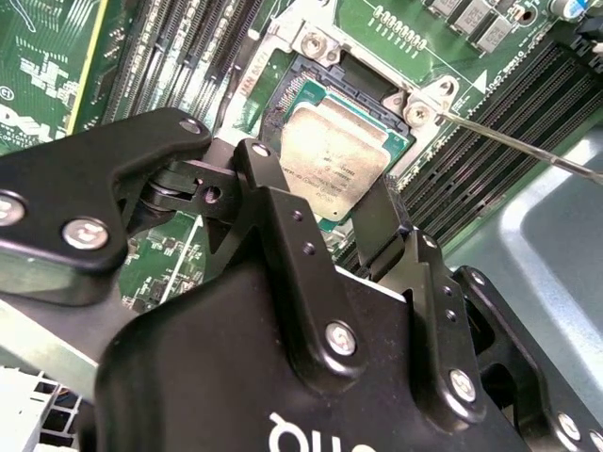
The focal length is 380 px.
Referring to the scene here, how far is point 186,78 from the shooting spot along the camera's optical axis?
0.134m

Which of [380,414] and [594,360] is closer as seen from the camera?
[380,414]

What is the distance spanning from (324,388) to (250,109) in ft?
0.359

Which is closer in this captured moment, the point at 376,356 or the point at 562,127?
the point at 376,356

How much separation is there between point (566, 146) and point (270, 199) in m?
0.137

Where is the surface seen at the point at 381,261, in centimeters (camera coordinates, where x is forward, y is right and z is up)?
(13.1, 2.9, -1.3)

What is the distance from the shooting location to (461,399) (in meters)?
0.071

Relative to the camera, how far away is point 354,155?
145 millimetres

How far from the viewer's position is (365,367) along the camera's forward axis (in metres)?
0.067

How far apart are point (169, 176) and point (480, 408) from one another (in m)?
0.093

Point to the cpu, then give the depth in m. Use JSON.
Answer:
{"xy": [334, 155], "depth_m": 0.145}

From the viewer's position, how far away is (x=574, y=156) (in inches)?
6.15

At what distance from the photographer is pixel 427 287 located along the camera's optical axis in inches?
3.94

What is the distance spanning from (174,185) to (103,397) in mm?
64

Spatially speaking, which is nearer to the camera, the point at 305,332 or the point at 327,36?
the point at 305,332

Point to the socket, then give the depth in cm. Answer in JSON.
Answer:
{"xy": [330, 72], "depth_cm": 13.3}

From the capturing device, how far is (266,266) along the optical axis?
84 millimetres

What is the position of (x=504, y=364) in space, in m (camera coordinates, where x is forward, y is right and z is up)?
(0.103, 0.057, -0.039)

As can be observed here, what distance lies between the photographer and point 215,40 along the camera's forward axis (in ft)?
0.417
